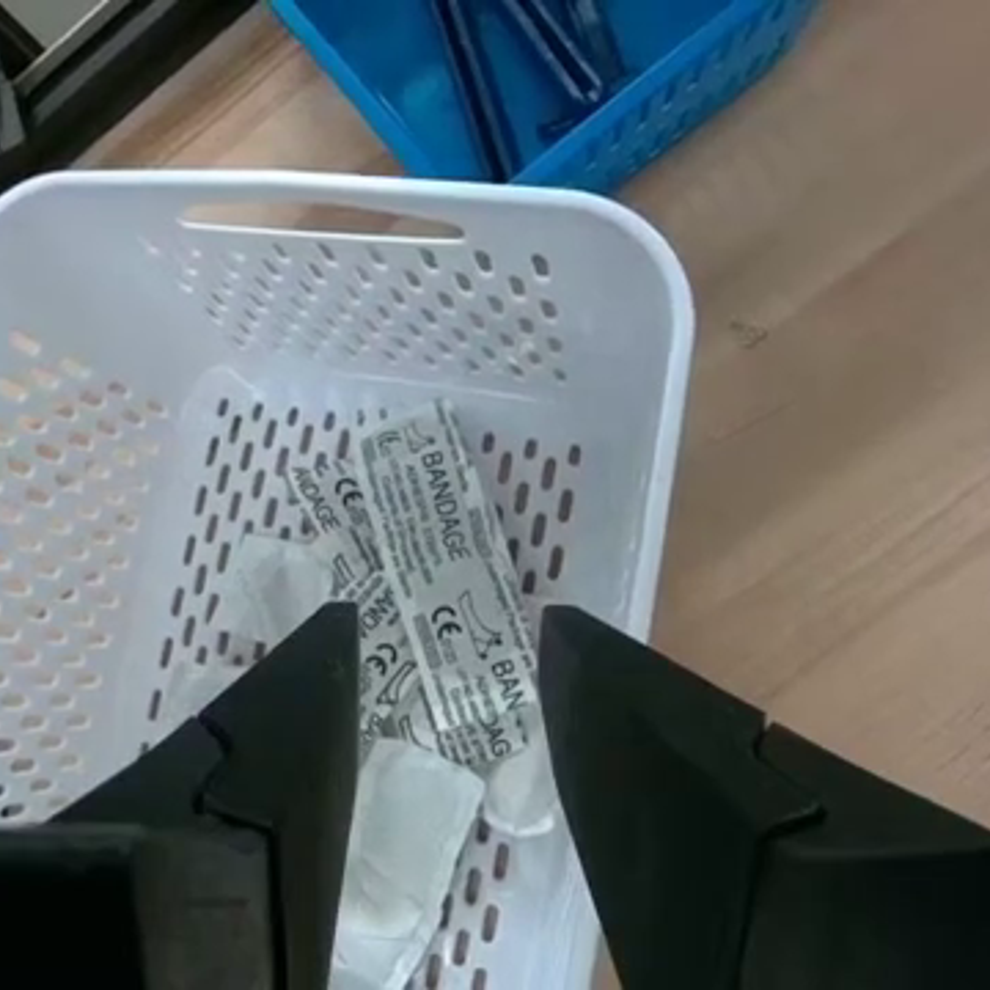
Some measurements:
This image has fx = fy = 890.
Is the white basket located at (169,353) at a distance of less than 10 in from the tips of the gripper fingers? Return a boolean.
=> true
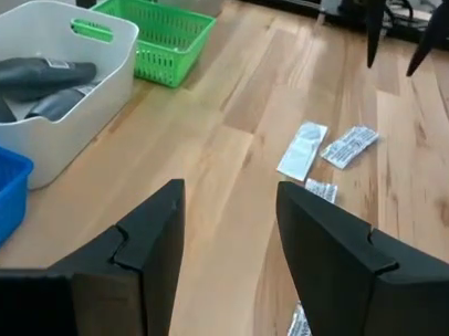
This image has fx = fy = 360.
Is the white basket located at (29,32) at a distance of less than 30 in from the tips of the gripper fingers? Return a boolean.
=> true
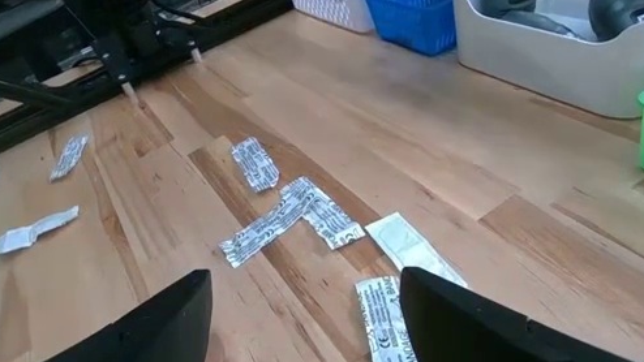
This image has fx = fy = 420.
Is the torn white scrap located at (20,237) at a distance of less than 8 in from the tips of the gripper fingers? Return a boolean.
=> false
